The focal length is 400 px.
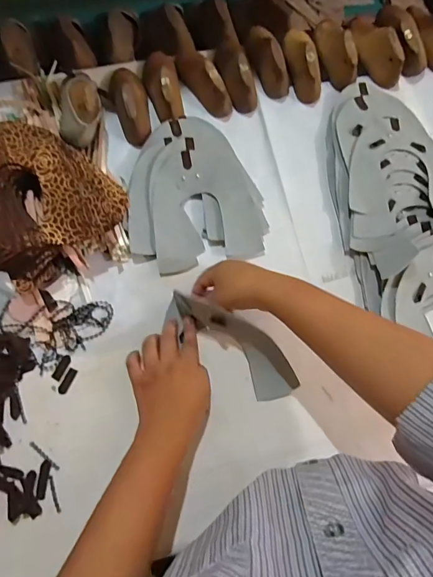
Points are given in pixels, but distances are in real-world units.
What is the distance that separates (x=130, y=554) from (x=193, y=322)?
25.0 cm

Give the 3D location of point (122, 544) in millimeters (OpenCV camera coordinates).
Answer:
(-72, 198, 307)

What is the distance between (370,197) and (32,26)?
0.85 metres

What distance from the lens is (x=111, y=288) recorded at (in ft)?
1.68

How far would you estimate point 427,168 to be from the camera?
54.8cm

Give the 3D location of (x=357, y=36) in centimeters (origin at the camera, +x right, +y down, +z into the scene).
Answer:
(22.5, -40.2, 63.8)

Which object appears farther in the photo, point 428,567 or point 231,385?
point 231,385

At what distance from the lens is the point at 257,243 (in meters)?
0.53

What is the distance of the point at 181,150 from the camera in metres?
0.56

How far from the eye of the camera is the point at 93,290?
0.51 metres

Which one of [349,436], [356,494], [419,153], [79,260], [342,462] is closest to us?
[356,494]

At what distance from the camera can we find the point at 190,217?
54.7 centimetres

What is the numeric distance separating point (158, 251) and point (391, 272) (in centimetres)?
29.2

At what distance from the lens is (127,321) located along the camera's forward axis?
501 mm

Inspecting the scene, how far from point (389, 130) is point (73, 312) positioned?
509 mm

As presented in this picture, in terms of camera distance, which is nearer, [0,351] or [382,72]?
[0,351]

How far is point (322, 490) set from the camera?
28.8 centimetres

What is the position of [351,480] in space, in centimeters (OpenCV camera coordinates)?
(9.8, 13.9, 29.0)

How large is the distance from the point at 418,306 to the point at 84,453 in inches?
16.82

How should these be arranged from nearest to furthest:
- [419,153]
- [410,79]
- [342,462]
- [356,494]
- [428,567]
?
[428,567], [356,494], [342,462], [419,153], [410,79]

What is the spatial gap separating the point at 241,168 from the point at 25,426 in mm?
427

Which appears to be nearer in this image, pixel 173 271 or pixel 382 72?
pixel 173 271

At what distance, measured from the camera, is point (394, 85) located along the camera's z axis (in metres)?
0.62
